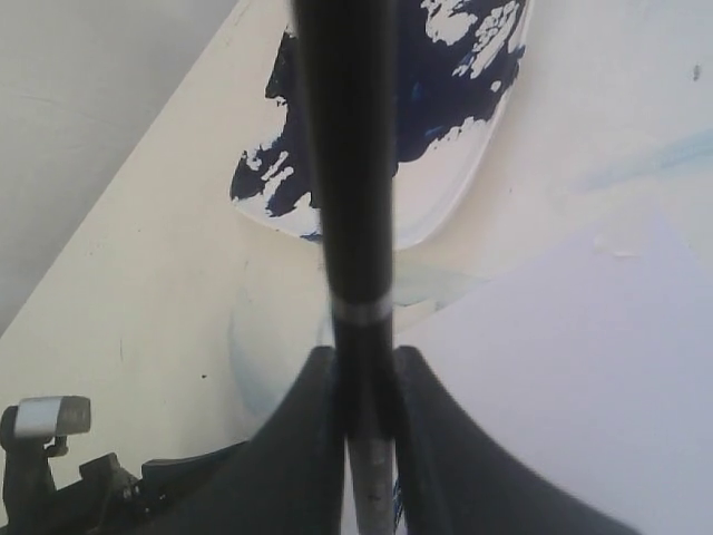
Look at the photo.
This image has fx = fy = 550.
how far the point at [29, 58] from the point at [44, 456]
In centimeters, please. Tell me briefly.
Looks like 51.9 centimetres.
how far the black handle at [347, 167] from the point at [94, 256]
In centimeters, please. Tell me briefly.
Looks like 72.6 centimetres.
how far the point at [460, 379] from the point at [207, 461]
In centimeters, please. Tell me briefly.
Looks like 16.9 centimetres.
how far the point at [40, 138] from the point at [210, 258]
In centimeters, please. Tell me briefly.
Looks like 42.0 centimetres.
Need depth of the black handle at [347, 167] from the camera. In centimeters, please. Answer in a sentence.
The camera is 6.7 centimetres from the black handle at [347, 167].
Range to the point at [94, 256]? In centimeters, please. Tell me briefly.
Around 71.1 centimetres.
